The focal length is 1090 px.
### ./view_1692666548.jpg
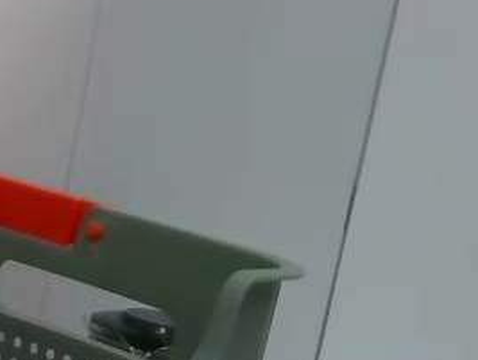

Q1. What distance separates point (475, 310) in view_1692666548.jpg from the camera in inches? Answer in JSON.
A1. {"answer_in": 36.9}

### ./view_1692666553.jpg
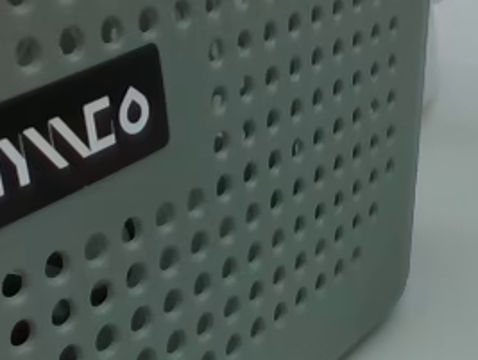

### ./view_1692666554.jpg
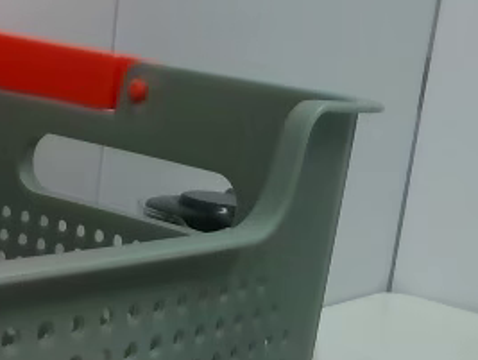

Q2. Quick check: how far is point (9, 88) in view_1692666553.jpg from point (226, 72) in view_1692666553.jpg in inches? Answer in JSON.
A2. {"answer_in": 2.4}

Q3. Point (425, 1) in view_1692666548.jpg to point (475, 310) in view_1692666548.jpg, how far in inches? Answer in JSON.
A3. {"answer_in": 10.8}

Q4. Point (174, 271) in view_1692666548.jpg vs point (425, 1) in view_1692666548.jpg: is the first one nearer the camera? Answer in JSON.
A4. {"answer": true}

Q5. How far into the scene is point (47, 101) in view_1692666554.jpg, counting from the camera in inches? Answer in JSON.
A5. {"answer_in": 18.5}

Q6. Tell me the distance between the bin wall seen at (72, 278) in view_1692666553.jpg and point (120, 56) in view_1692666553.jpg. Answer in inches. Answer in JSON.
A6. {"answer_in": 1.7}

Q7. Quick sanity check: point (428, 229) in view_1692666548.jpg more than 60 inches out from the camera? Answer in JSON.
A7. {"answer": false}

